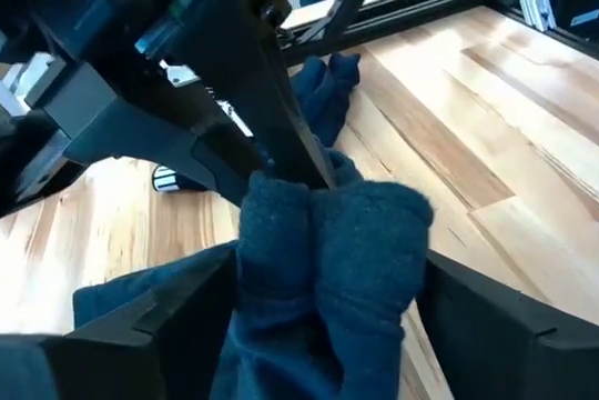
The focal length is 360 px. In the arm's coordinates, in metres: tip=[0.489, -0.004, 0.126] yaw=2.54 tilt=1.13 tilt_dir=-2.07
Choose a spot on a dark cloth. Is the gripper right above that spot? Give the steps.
Dark cloth: at (331, 246)
Where the gripper would land: (328, 265)
Gap right in the picture ≈ 0.003 m
Gap up in the picture ≈ -0.006 m, after correcting for the viewing angle (in raw pixels, the point is above the landing spot)
Picture right, in the arm's axes = (cos(yaw), sin(yaw)) = (cos(2.54), sin(2.54)) = (-0.824, 0.566)
Picture up, in the arm's axes = (-sin(yaw), cos(yaw)) = (-0.566, -0.824)
Move = gap right × picture right + gap up × picture up = 0.003 × (-0.824, 0.566) + (-0.006) × (-0.566, -0.824) = (0.001, 0.007) m
Goal = tip + move = (0.489, -0.004) + (0.001, 0.007) = (0.490, 0.003) m
Distance to move = √(0.001² + 0.007²) = 0.007 m
Lined up (within 0.02 m)? 0.007 < 0.02, so yes
